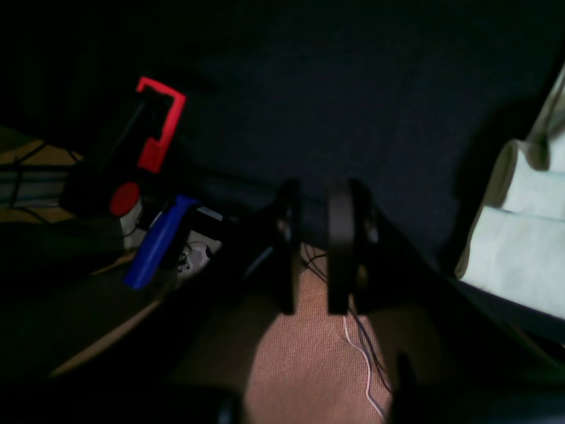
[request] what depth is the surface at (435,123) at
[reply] 18.1 cm
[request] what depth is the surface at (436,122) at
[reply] 18.1 cm
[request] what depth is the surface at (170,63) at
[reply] 21.2 cm
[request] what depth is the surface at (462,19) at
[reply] 17.2 cm
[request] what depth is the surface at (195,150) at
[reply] 21.8 cm
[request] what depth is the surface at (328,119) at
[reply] 19.6 cm
